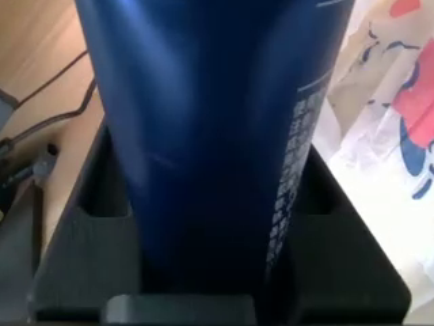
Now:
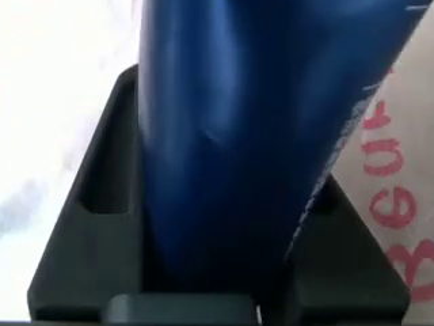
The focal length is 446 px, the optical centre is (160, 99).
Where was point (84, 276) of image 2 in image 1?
on the gripper
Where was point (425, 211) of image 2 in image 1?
out of view
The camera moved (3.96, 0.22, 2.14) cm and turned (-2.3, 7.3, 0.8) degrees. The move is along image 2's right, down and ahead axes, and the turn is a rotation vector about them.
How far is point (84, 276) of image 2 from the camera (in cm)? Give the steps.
In image 1: it moves with the camera, so can't triangulate
Estimated depth: about 6.8 cm
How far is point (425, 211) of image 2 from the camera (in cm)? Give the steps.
In image 1: out of view, so can't triangulate
Estimated depth: about 11.2 cm
